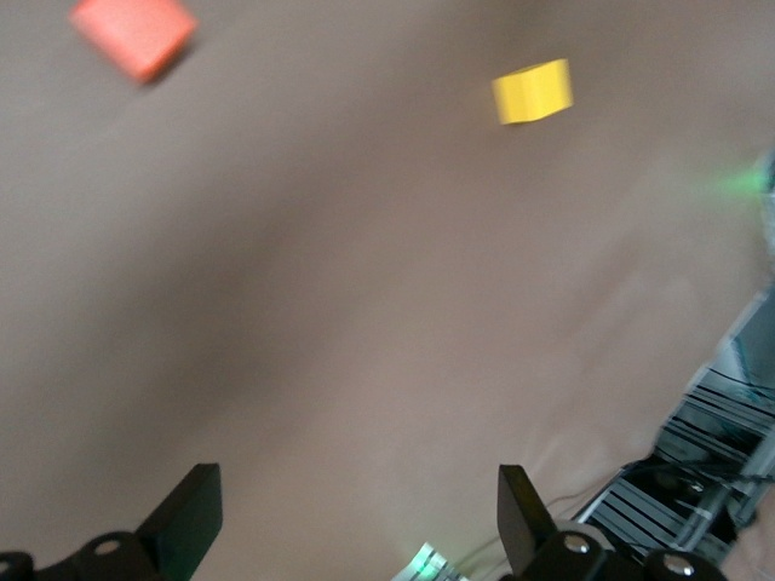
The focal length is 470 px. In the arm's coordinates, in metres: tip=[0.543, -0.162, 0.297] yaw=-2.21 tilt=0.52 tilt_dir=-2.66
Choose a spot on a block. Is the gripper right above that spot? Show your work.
Block: pixel (530, 93)
Going straight down, the gripper lands at: (226, 277)
Error right in the picture ≈ 0.311 m
Error up in the picture ≈ 0.159 m
Picture right, in the arm's axes = (cos(yaw), sin(yaw)) = (cos(-2.21), sin(-2.21)) = (-0.597, -0.803)
Picture up, in the arm's axes = (-sin(yaw), cos(yaw)) = (0.803, -0.597)
Move = error right · picture right + error up · picture up = 0.311 · (-0.597, -0.803) + 0.159 · (0.803, -0.597) = (-0.058, -0.345) m
Goal = tip + move = (0.543, -0.162) + (-0.058, -0.345) = (0.485, -0.507) m
Distance to move = √((-0.058)² + (-0.345)²) = 0.350 m
Lined up (within 0.02 m)? 0.350 ≥ 0.02, so no
